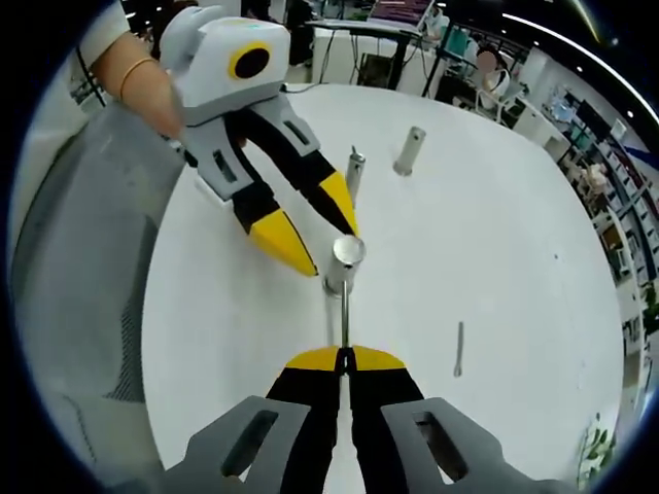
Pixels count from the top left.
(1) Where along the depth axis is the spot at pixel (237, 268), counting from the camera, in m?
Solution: Estimated at 0.177 metres.
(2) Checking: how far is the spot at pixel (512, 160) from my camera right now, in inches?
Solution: 14.6 inches from the camera.
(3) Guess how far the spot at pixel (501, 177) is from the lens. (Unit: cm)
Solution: I'd estimate 31.4 centimetres.
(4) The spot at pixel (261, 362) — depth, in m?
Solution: About 0.144 metres from the camera.
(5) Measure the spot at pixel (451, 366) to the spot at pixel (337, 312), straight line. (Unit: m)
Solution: Looks like 0.116 metres.
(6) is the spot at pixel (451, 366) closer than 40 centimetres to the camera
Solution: Yes
